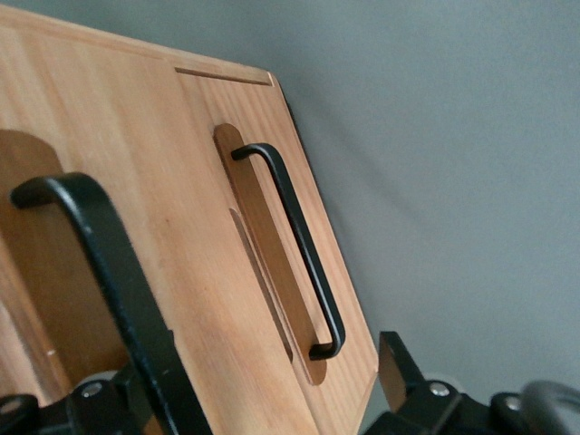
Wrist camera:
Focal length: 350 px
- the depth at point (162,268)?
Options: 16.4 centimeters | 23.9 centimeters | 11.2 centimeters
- 16.4 centimeters
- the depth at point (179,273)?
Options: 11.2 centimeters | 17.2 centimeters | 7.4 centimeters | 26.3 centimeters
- 17.2 centimeters
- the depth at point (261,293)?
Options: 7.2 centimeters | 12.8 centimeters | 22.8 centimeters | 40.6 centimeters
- 22.8 centimeters
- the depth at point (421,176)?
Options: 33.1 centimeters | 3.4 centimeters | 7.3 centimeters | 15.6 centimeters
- 33.1 centimeters
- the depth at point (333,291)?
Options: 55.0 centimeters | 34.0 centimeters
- 34.0 centimeters
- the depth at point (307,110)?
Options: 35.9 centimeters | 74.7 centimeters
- 35.9 centimeters
